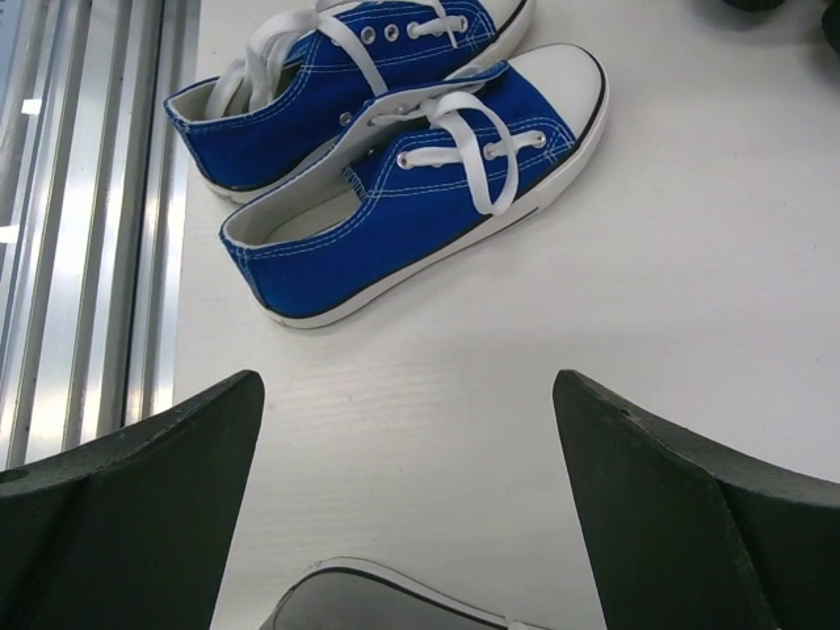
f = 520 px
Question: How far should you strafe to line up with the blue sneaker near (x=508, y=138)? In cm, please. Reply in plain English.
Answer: I'd say 5.2 cm to the right.

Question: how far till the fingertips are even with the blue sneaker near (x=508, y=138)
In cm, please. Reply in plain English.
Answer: 17.0 cm along the approach axis.

